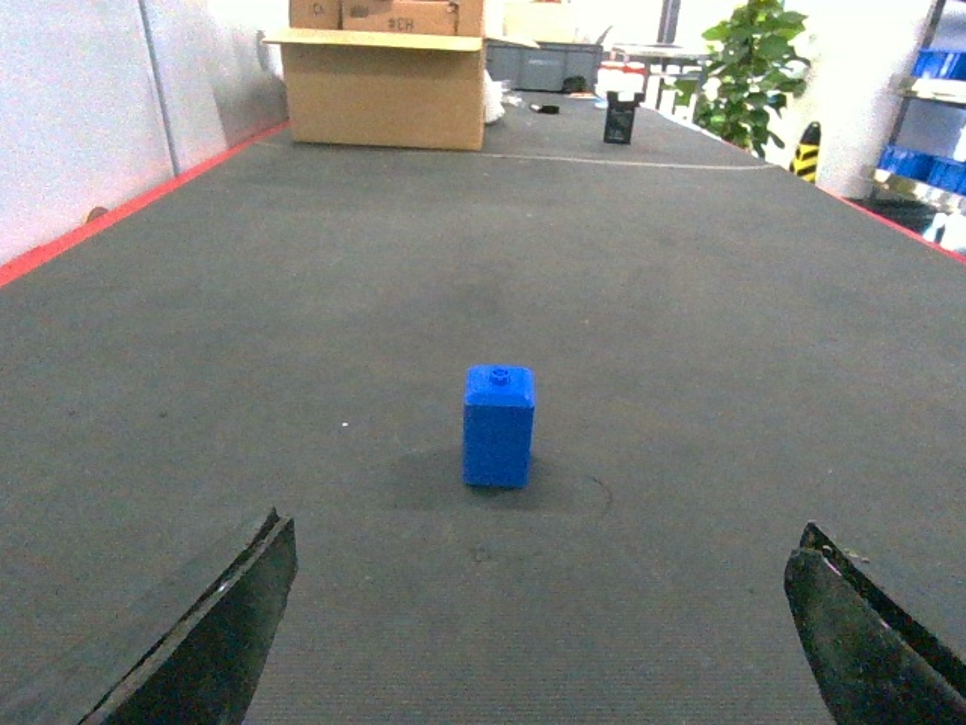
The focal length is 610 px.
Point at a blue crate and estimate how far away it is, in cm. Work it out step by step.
Position in the image: (501, 391)
Endpoints: (499, 366), (499, 487)
Span in the image = 487 − 366 = 121 px
Physical span ≈ 8.2 cm
Depth = focal length × physical span / span in the image = 610 × 8.2 / 121 = 41.3 cm
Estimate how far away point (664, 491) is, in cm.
42.2
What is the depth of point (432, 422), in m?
0.480
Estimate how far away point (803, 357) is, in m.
0.615
